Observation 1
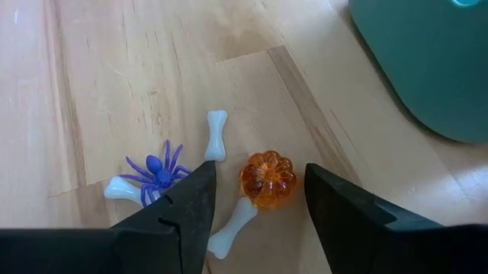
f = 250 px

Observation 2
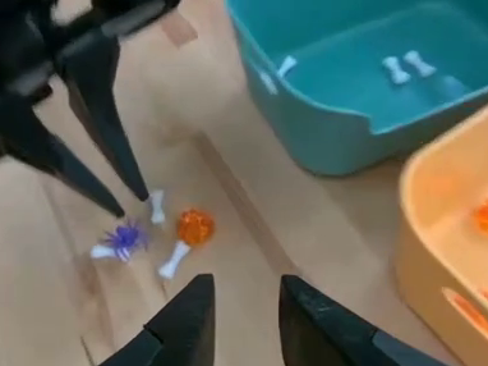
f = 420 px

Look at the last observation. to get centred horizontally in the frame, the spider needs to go right.
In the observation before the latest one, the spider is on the left.
